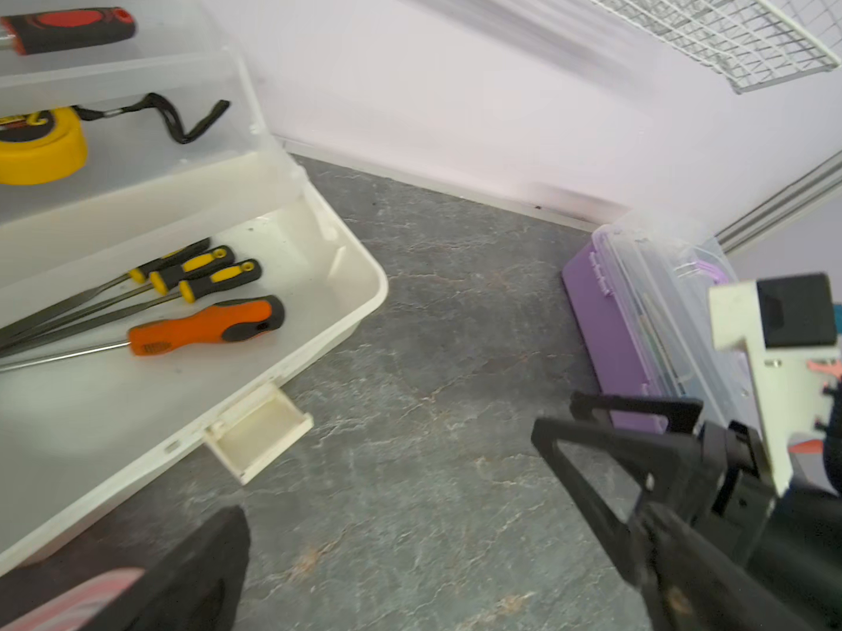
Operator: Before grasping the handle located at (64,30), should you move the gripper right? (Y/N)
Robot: N.
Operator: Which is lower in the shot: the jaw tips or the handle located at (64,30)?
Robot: The jaw tips.
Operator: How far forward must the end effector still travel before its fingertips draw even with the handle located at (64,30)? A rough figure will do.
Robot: 0.22 m.
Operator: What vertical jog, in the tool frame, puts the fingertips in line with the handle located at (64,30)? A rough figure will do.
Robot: Up by 0.12 m.
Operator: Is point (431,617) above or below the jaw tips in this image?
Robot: Below.
